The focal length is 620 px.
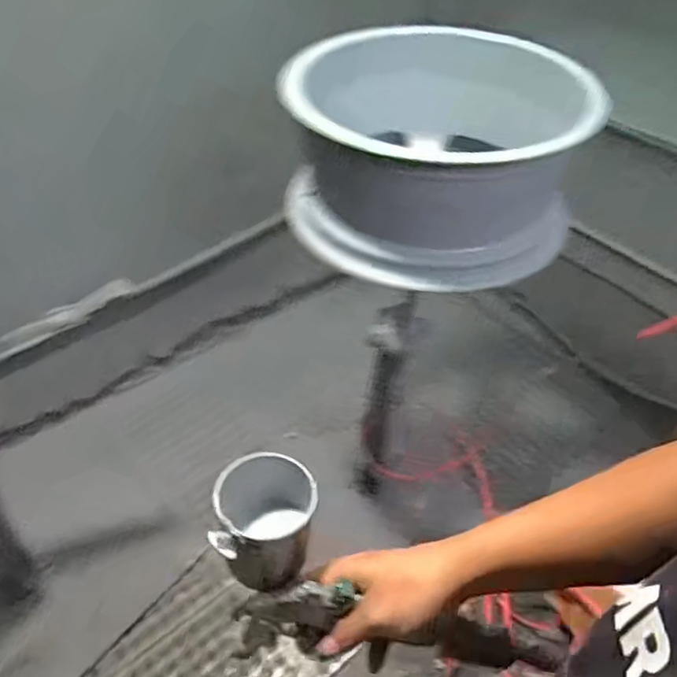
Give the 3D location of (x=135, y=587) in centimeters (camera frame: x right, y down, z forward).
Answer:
(-45.4, 55.6, 138.2)

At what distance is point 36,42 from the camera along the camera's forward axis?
111.5cm

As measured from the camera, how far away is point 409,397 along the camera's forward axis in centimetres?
151.5

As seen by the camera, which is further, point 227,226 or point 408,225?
point 227,226

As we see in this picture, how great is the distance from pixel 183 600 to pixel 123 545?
18.5cm

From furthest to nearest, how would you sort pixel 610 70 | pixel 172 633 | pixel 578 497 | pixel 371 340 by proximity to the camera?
pixel 172 633 → pixel 371 340 → pixel 610 70 → pixel 578 497

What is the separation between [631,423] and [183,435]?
122.8cm

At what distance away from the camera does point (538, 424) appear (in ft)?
5.48

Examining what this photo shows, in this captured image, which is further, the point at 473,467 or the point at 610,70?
the point at 473,467

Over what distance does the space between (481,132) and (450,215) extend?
0.75m

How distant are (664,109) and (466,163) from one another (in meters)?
0.33

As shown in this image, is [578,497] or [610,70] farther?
[610,70]

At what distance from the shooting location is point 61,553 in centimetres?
134.6

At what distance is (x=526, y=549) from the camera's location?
1.551ft

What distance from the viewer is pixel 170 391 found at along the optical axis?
1753mm

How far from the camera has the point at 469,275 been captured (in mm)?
835

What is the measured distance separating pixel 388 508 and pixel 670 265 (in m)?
0.86

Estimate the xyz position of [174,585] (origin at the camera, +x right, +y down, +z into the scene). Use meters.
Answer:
(-0.372, 0.560, 1.405)

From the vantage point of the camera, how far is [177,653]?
1.31m

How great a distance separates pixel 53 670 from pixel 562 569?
1.22 metres

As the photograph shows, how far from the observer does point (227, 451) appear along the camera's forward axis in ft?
5.46

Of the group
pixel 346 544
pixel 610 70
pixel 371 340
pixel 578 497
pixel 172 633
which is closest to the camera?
pixel 578 497

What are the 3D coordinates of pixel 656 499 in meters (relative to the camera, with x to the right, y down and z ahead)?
(0.234, 0.118, 0.455)
